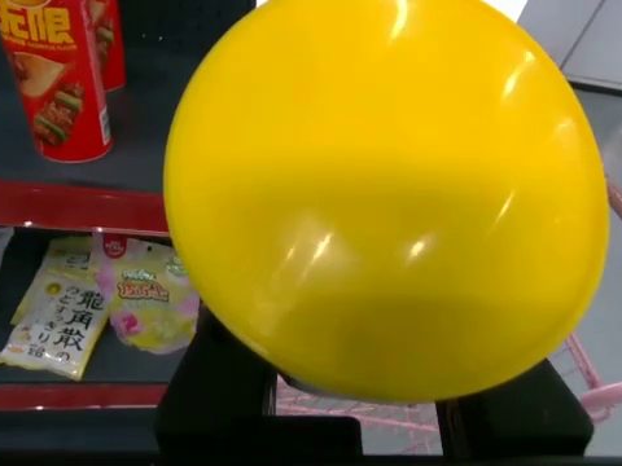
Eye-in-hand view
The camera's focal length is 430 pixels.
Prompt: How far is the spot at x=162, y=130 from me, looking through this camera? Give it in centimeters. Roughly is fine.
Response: About 45 cm.

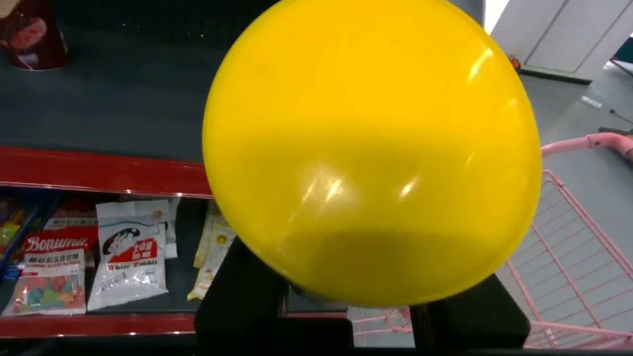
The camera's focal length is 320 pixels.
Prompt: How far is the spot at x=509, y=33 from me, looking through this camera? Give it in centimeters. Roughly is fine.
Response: About 342 cm.

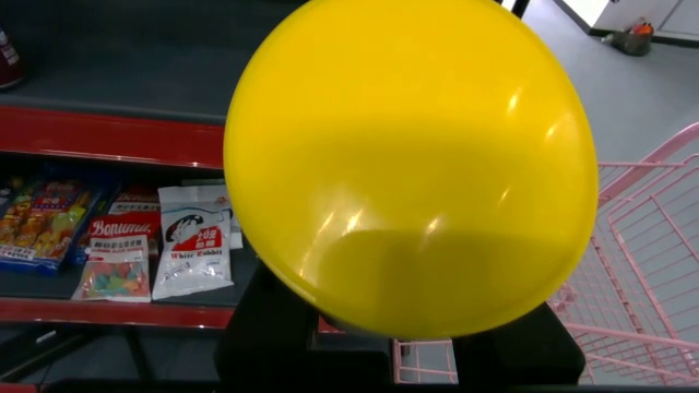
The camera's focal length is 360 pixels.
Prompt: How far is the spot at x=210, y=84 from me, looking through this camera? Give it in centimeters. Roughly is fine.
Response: About 36 cm.

